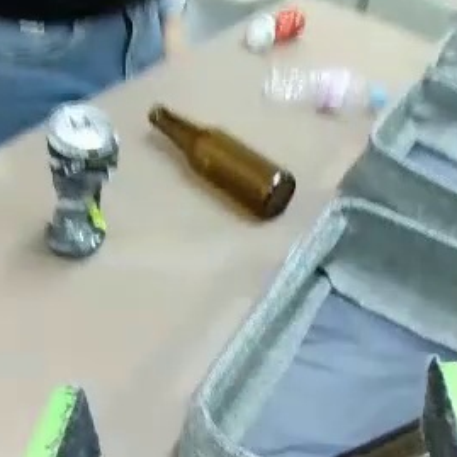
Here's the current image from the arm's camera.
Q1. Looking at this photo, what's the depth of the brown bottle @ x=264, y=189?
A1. The z-distance from the camera to the brown bottle @ x=264, y=189 is 59.4 cm.

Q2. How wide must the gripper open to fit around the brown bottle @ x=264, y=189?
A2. Edge to edge, the brown bottle @ x=264, y=189 spans 5.0 cm.

